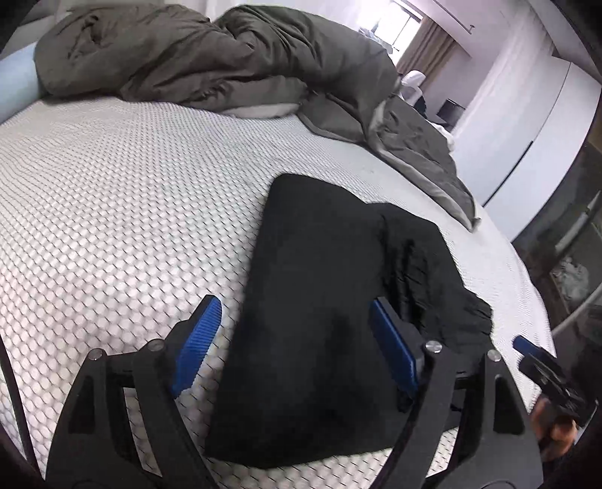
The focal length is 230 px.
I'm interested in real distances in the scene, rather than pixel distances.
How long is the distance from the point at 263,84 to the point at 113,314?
0.642m

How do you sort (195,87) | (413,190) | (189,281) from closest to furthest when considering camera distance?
1. (189,281)
2. (195,87)
3. (413,190)

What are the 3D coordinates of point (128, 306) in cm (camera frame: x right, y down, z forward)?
(-12.6, 5.3, 13.5)

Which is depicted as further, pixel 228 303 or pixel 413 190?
pixel 413 190

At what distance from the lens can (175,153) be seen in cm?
30.9

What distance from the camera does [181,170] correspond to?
285mm

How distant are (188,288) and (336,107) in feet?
2.347

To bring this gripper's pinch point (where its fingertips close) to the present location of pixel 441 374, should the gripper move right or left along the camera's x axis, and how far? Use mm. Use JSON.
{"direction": "right", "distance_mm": 50}

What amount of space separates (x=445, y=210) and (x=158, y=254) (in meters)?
0.794

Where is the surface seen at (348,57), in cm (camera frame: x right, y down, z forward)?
(18.7, -63.6, 62.0)

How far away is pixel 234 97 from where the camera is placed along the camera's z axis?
506 millimetres

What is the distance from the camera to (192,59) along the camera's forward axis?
1.376 feet

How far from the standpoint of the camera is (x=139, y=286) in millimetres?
150

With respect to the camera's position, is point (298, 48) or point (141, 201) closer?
point (141, 201)

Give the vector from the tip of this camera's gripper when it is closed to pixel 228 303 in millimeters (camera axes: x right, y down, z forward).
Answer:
(-54, 20, 47)

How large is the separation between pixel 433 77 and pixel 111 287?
4.659 metres

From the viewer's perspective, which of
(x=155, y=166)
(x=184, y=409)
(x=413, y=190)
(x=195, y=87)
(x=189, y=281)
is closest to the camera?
(x=184, y=409)

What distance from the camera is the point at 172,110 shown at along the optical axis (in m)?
0.417

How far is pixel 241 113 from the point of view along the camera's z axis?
0.524 metres

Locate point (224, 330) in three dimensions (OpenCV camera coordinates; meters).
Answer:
(-0.054, 0.071, 0.160)

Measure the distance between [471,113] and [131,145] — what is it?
2673 millimetres

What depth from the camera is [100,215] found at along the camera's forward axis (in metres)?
0.176

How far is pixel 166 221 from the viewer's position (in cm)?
21.0

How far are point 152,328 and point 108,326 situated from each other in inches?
1.43

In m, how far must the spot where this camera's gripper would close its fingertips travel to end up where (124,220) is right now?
0.190

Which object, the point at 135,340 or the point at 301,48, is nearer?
the point at 135,340

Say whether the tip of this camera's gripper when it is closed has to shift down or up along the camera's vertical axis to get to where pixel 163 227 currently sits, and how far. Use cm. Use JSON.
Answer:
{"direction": "up", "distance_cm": 4.4}
